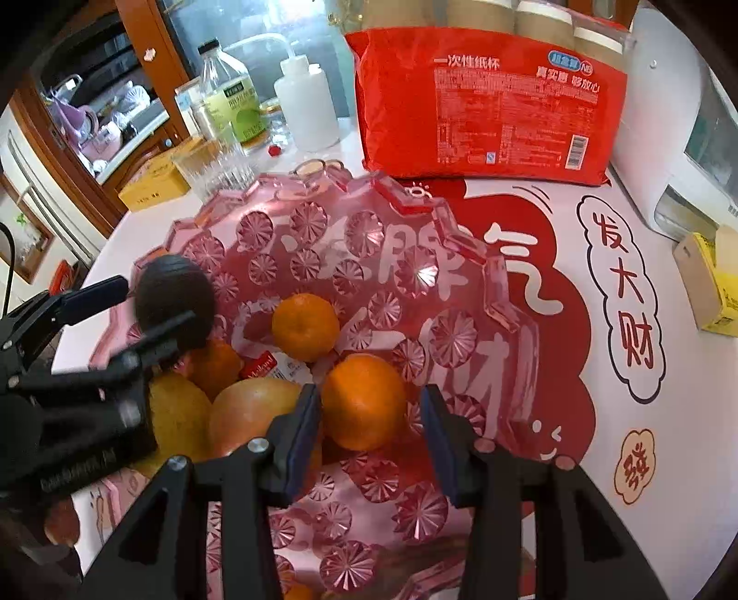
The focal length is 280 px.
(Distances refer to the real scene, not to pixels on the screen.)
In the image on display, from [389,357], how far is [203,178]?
28.5cm

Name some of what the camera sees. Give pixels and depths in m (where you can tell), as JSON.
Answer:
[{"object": "yellow carton", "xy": [715, 282]}, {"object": "orange", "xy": [365, 399], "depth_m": 0.112}, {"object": "pale round fruit", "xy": [252, 411], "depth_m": 0.108}, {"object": "yellow-green pear", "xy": [178, 418], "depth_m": 0.110}, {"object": "pink cut-glass fruit plate", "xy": [323, 222]}, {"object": "dark avocado", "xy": [173, 303], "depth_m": 0.116}]

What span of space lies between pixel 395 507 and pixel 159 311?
148mm

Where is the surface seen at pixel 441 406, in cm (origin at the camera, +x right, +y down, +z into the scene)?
(2.7, 3.3, 10.0)

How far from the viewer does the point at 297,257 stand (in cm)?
19.1

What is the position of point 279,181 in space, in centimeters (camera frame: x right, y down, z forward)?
(-6.4, -9.6, 17.5)

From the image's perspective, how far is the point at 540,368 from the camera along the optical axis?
0.16 metres

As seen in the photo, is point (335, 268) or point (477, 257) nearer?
point (477, 257)

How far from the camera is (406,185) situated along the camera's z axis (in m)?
0.25

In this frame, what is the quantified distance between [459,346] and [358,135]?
0.32 m

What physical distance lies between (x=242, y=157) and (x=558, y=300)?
349 millimetres

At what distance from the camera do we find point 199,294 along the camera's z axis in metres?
0.12

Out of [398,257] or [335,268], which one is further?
[335,268]

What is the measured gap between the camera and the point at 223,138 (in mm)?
227

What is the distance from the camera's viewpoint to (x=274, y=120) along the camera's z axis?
29.4 cm

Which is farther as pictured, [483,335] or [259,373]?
[259,373]

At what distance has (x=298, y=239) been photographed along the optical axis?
188 millimetres

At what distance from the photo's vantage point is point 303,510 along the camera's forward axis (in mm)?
140
